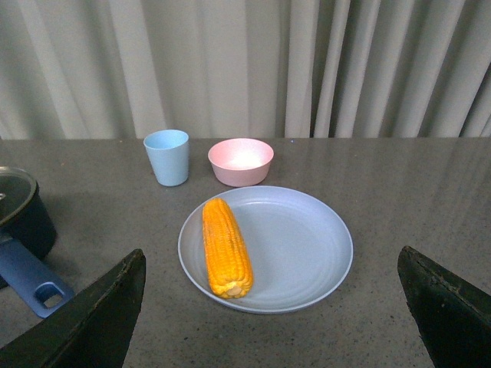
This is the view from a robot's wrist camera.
Q: Which side of the image should the pot handle move toward to become horizontally centred? Format: JSON
A: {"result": "right"}
Q: Which side should the gripper move toward to increase its distance from the corn? Format: JSON
A: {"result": "right"}
